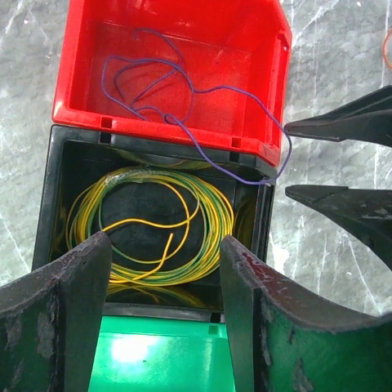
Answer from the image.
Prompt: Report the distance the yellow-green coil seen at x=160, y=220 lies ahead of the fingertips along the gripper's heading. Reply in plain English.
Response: Only counting the approach direction, the yellow-green coil seen at x=160, y=220 is forward of the fingertip plane by 10 cm.

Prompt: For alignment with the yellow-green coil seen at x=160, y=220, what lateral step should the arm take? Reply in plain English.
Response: Centering the tool tip on the yellow-green coil seen at x=160, y=220 calls for a sideways translation of 1 cm left.

